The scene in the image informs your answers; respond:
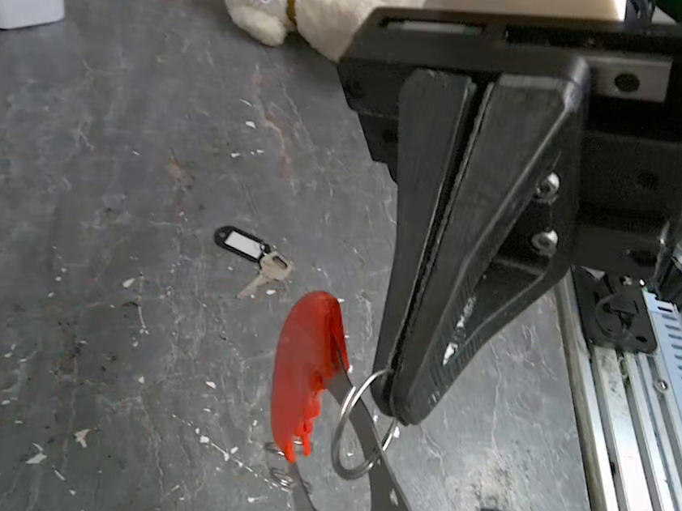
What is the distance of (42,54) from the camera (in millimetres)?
571

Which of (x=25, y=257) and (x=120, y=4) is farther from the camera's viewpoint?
(x=120, y=4)

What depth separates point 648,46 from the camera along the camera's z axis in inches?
5.03

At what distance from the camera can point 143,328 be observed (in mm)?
414

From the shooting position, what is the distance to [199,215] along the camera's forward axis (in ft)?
1.59

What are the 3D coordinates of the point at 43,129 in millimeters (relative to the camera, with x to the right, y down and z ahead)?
(-259, -105, 511)

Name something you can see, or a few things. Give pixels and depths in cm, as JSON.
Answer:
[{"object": "keys", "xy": [253, 255], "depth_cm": 46.8}, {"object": "red plastic segment", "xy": [302, 370], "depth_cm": 16.3}]

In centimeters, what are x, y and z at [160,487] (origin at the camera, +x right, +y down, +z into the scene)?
(-10.8, 13.3, 35.2)

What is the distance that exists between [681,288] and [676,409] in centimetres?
14.1

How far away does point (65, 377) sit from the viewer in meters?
0.38

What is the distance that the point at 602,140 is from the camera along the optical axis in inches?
5.46

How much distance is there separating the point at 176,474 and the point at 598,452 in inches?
12.17

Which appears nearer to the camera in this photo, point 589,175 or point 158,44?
point 589,175

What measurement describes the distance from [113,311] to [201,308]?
60 millimetres

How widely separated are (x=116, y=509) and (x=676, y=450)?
41.4 cm

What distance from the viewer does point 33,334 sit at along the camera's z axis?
39.7 centimetres

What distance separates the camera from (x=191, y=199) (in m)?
0.49

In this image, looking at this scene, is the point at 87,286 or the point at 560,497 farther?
the point at 87,286
